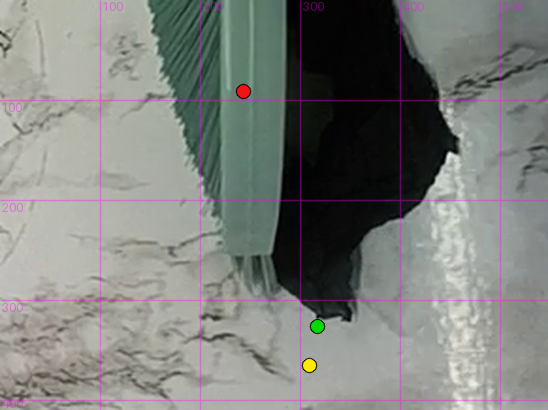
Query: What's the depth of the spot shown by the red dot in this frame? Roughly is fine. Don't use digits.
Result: Nine centimetres.
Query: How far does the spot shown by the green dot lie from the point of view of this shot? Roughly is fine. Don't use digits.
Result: Eighteen centimetres.
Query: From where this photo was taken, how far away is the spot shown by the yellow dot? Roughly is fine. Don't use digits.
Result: Nineteen centimetres.
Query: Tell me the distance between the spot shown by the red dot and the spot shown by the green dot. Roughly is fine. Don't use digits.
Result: Eleven centimetres.
